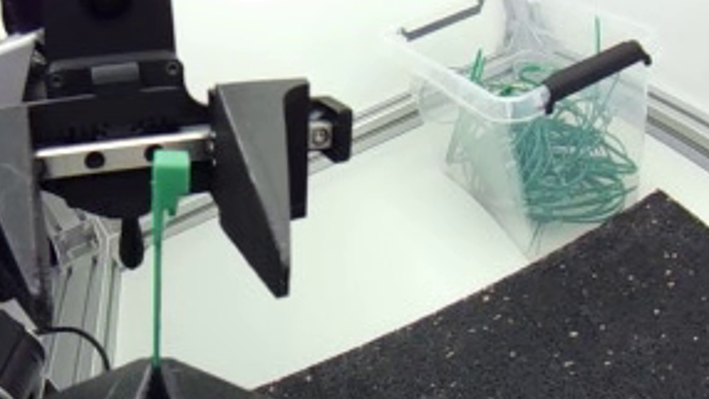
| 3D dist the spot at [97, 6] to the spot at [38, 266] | 3.9 inches |
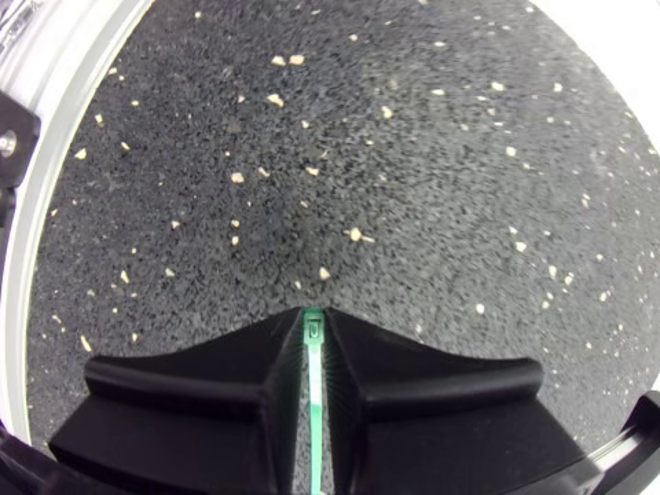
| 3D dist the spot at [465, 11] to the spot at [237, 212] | 6.6 inches |
